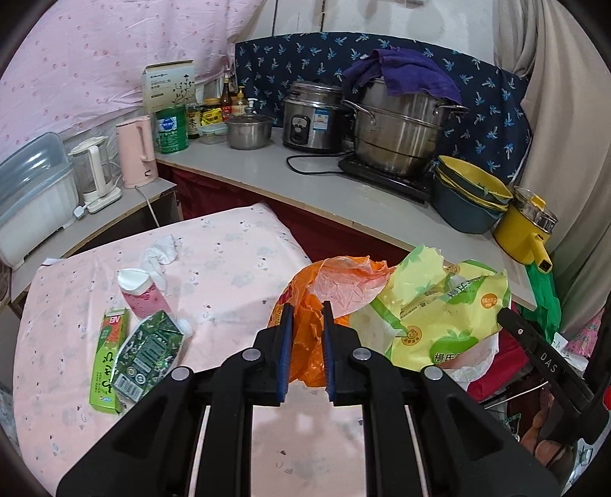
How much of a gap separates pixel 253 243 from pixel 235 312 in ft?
0.50

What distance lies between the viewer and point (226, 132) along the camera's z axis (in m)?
0.83

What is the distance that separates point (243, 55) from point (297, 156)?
78.4 centimetres

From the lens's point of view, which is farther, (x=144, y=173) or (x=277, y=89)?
(x=277, y=89)

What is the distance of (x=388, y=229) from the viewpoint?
0.47 meters

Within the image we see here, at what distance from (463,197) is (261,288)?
0.48 meters

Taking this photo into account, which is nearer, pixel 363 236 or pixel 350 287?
pixel 350 287

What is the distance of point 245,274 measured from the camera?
376mm

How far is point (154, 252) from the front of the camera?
0.36 metres

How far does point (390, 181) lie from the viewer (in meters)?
0.59

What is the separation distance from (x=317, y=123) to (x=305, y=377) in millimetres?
776

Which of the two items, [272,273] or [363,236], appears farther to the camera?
[363,236]

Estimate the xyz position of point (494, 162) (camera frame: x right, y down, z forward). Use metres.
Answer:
(0.669, -0.304, 0.594)

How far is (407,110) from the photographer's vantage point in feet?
1.57

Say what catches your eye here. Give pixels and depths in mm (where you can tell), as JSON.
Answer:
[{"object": "yellow kettle", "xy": [527, 229]}, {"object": "crumpled orange plastic bag", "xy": [306, 344], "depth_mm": 113}, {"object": "pink kettle", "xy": [136, 153], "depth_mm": 588}, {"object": "pink cup", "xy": [139, 290], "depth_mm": 233}, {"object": "flattened green carton", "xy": [147, 351], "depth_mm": 207}, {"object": "counter", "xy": [267, 168], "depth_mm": 660}]

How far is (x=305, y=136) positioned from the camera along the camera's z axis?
0.75 m

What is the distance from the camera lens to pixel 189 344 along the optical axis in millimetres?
268

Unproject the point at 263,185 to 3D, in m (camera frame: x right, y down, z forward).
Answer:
(-0.107, -0.154, 0.565)
